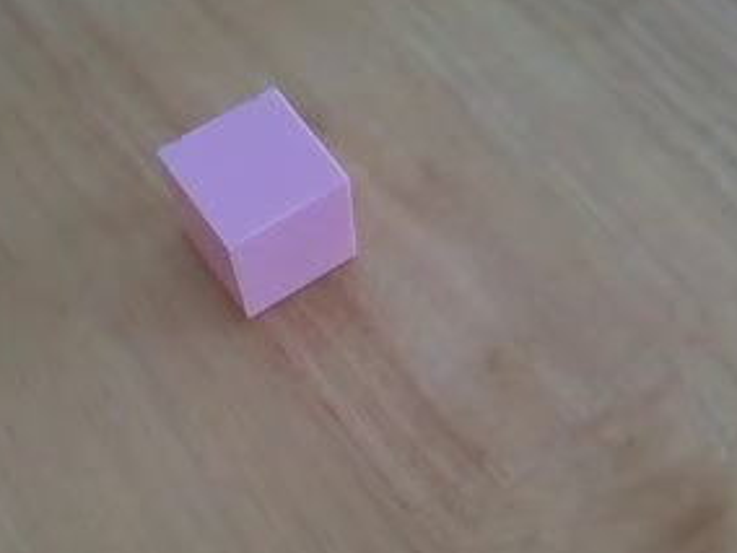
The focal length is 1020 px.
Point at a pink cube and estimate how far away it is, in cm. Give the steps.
Location: (265, 196)
Edges: (217, 118), (313, 282)
Apparent size = sqrt((313 - 217)^2 + (282 - 118)^2) = 190 px
Actual size ≈ 4.1 cm
Depth = focal length * actual size / apparent size = 1020 * 4.1 / 190 = 22.0 cm
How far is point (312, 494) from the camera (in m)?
0.216
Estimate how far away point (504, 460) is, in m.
0.217
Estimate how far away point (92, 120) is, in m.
0.258
